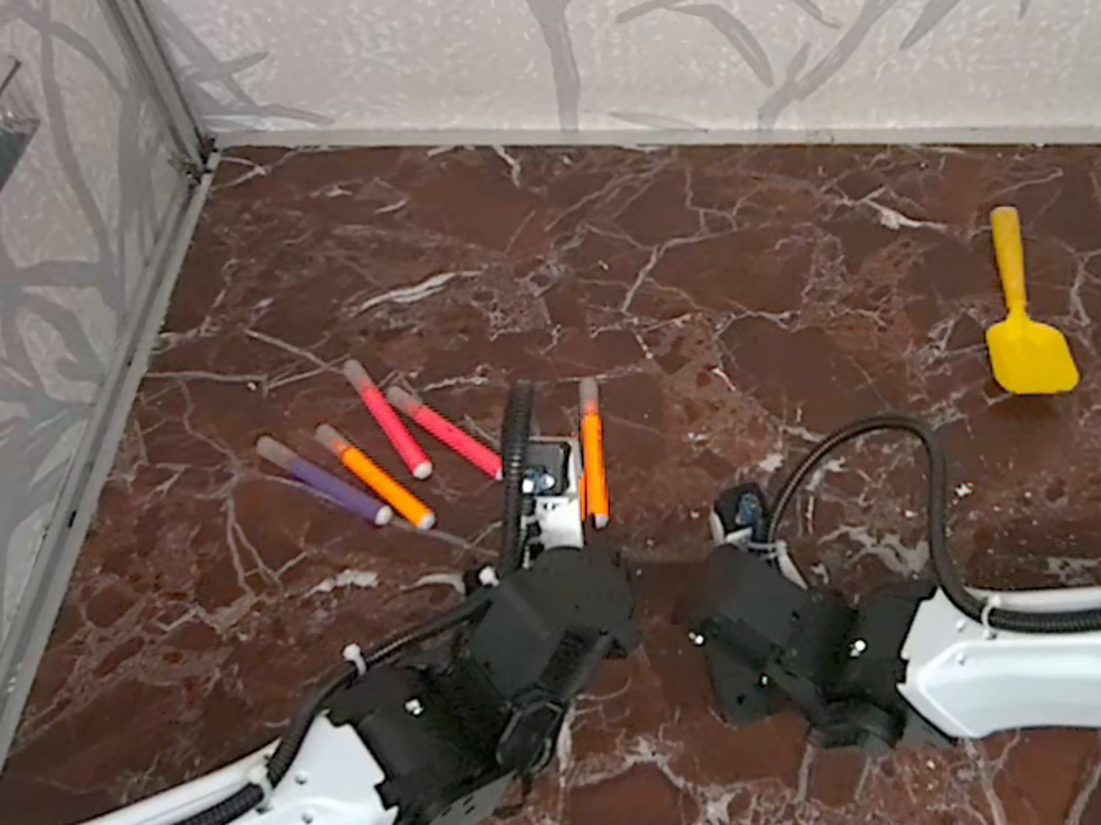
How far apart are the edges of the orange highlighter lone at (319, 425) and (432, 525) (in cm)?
13.5
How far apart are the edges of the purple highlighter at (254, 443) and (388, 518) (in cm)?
13.7
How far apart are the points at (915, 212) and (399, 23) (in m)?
0.530
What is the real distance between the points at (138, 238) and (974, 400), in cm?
81.5
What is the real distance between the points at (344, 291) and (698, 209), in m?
0.340
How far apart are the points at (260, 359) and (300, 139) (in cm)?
27.3
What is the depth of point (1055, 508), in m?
0.982
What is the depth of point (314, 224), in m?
1.173
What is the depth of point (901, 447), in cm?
101.3
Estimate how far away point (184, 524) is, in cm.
97.0
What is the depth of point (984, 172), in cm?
121.8
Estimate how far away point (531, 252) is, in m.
1.151
